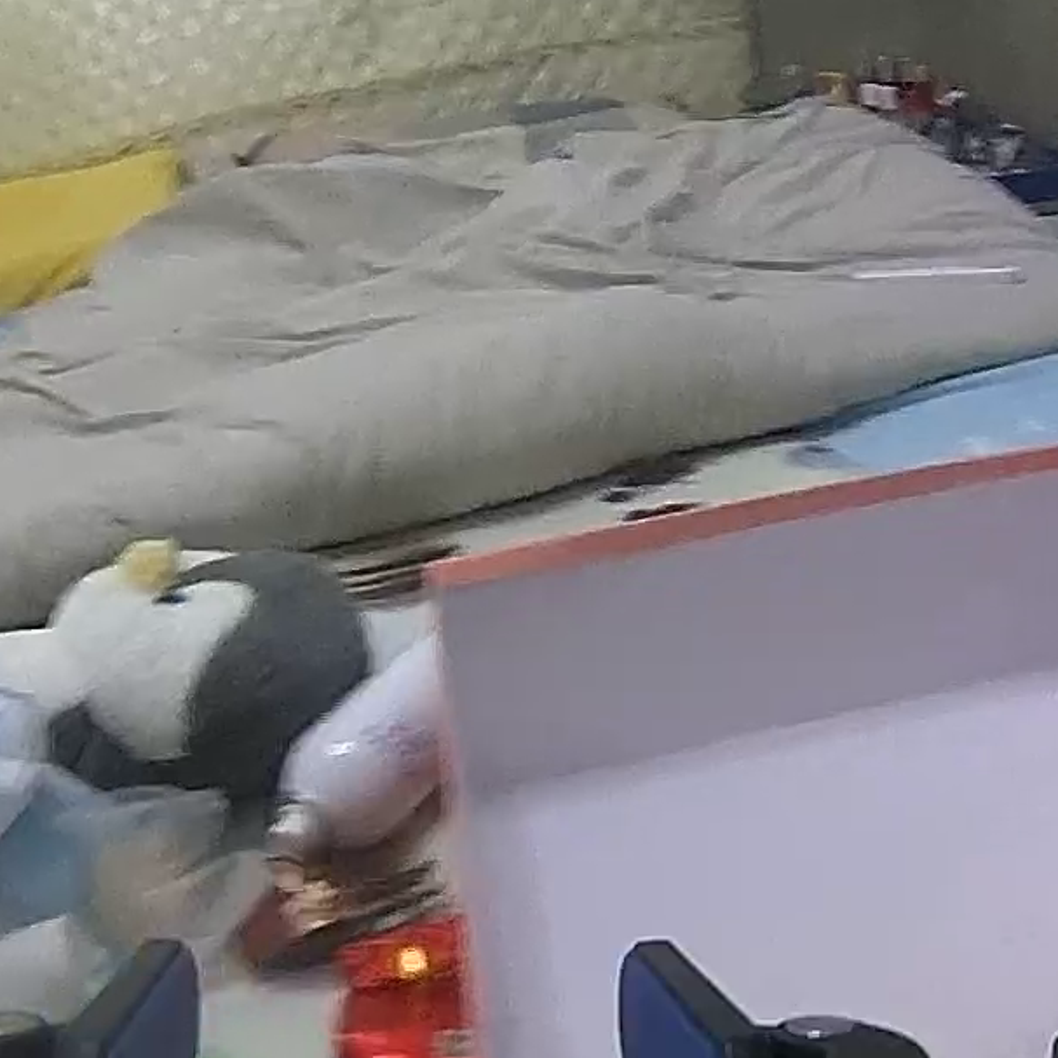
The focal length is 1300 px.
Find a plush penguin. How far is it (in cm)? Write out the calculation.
Pixel: (208, 671)
Edge pixels: (71, 660), (355, 684)
Span in the image = sqrt((355 - 71)^2 + (684 - 660)^2) = 285 px
Physical span: about 13.4 cm
Distance from the camera = focal length * physical span / span in the image = 1300 * 13.4 / 285 = 61.1 cm
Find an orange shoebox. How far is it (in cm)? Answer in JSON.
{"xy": [963, 757], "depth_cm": 54.7}
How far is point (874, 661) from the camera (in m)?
0.579
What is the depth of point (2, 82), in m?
1.885
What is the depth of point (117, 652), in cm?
58.5
